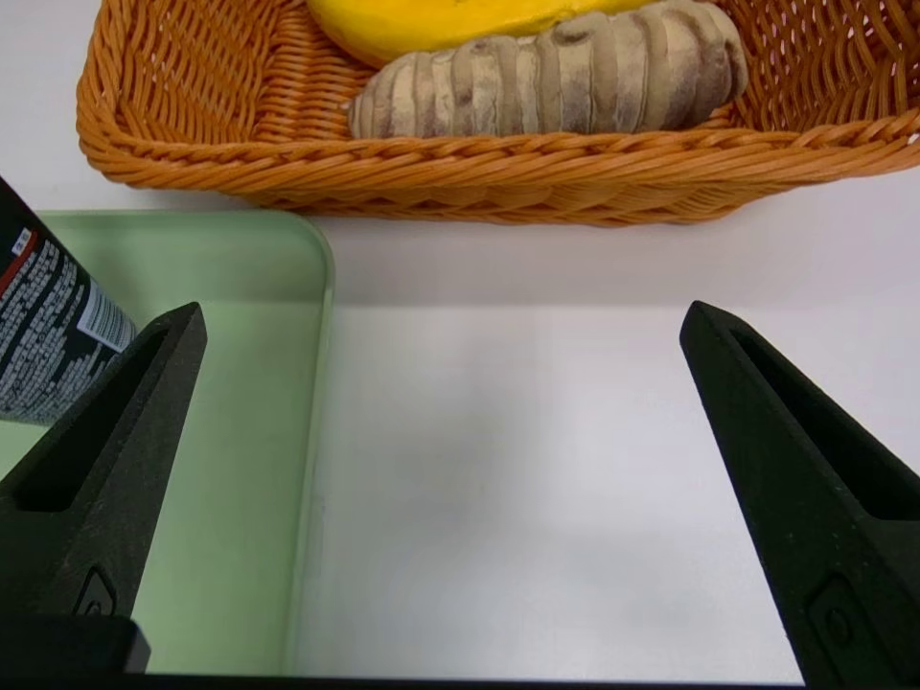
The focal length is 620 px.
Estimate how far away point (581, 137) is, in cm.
19.6
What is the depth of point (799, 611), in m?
0.081
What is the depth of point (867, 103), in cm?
20.8
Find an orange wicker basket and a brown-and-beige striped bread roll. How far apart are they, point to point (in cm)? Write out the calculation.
Orange wicker basket: pixel (218, 80), depth ≈ 28.9 cm
Brown-and-beige striped bread roll: pixel (635, 70), depth ≈ 21.9 cm
Offset across the image ≈ 16.9 cm
Depth offset = 28.9 - 21.9 = 7.0 cm
Straight-line distance = sqrt(offset across the image^2 + depth offset^2) = sqrt(16.9^2 + 7.0^2) = 18.3 cm
